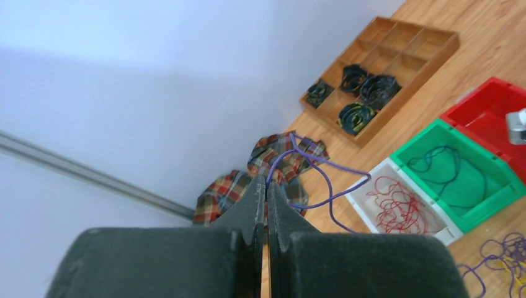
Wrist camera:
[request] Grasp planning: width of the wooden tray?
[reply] 35.1 centimeters
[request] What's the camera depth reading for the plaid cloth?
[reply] 82.6 centimeters
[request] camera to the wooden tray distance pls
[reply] 74.5 centimeters
